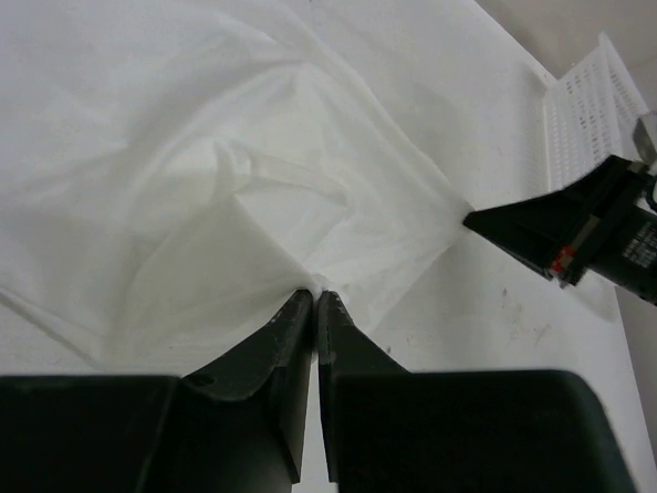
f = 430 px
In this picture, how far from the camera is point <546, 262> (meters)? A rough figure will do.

roughly 0.32 meters

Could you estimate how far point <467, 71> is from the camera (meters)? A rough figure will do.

roughly 0.53 meters

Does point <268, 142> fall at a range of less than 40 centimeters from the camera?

yep

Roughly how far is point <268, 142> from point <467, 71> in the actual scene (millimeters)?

roughly 355 millimeters

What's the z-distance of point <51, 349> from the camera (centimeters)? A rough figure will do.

roughly 19 centimeters

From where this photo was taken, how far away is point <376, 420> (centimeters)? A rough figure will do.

roughly 3 centimeters

